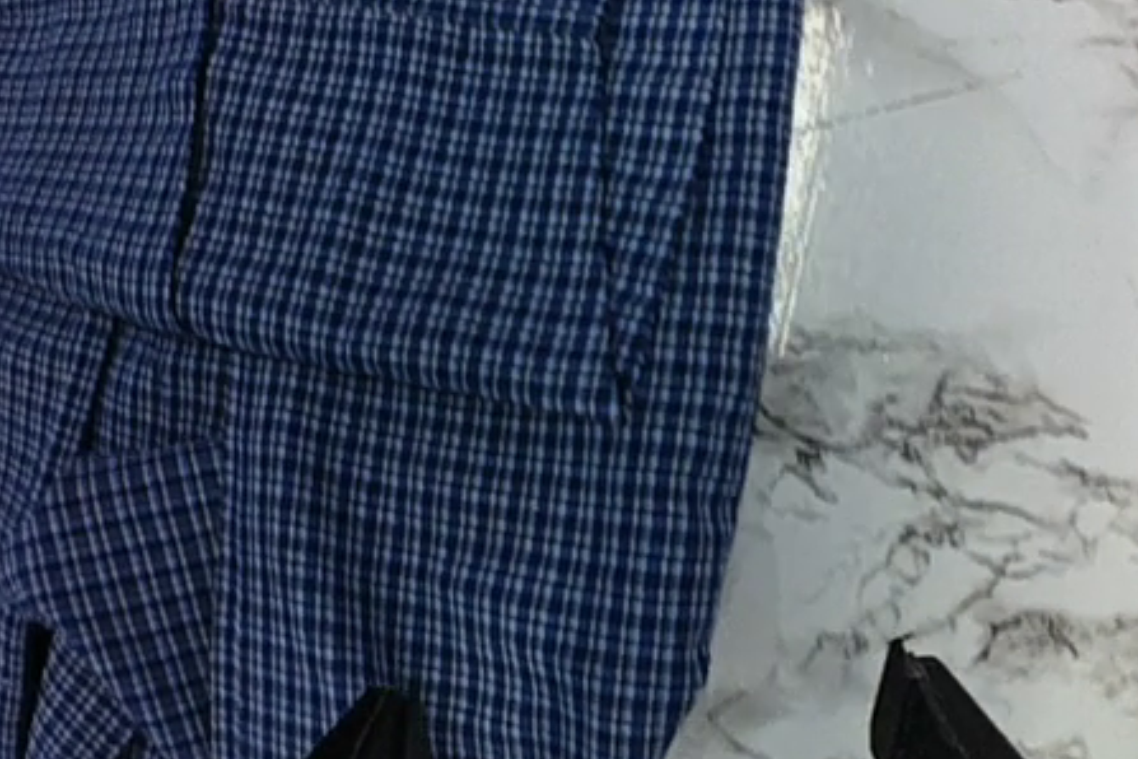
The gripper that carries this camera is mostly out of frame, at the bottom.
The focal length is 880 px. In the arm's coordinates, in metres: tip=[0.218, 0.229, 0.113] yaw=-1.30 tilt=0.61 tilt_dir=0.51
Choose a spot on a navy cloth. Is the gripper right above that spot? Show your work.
Navy cloth: at (316, 362)
Spot straight below the gripper: (696, 581)
Gap right in the image ≈ -0.085 m
Gap up in the image ≈ 0.049 m
Image right, in the arm's axes = (cos(yaw), sin(yaw)) = (cos(-1.30), sin(-1.30)) = (0.267, -0.964)
Image up, in the arm's axes = (-sin(yaw), cos(yaw)) = (0.964, 0.267)
Move = gap right × image right + gap up × image up = -0.085 × (0.267, -0.964) + 0.049 × (0.964, 0.267) = (0.025, 0.095) m
Goal = tip + move = (0.218, 0.229) + (0.025, 0.095) = (0.243, 0.324) m
Length of the move = √(0.025² + 0.095²) = 0.098 m
Lined up (within 0.02 m)? 0.098 ≥ 0.02, so no
